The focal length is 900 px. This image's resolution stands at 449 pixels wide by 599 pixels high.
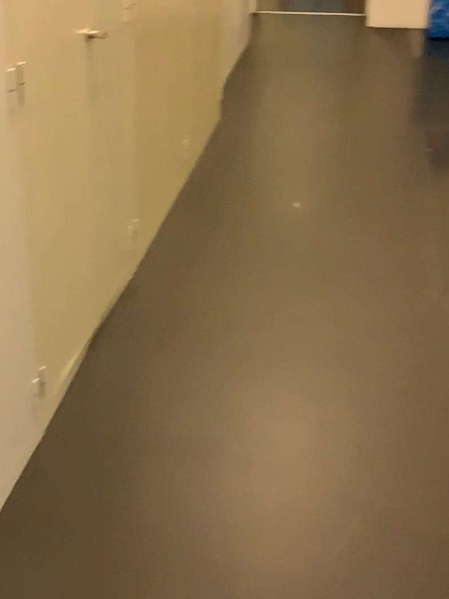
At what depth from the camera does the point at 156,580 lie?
6.45 feet

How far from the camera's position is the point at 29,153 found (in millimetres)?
2091

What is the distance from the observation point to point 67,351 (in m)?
2.62

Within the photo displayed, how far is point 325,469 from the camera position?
2314 mm

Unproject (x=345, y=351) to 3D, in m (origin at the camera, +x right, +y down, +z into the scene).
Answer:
(0.38, 0.16, 2.82)

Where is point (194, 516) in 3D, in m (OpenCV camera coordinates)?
(-0.07, 0.51, 2.15)

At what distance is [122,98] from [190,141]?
1.32m

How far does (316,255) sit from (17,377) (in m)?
1.56

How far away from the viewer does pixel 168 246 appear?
3.46m

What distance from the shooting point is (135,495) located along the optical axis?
87.0 inches

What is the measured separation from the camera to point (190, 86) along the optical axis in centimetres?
413

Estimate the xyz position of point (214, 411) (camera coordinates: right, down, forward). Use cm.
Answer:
(-3, 31, 253)

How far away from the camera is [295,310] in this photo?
3043 millimetres

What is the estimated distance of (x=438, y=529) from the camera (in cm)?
214
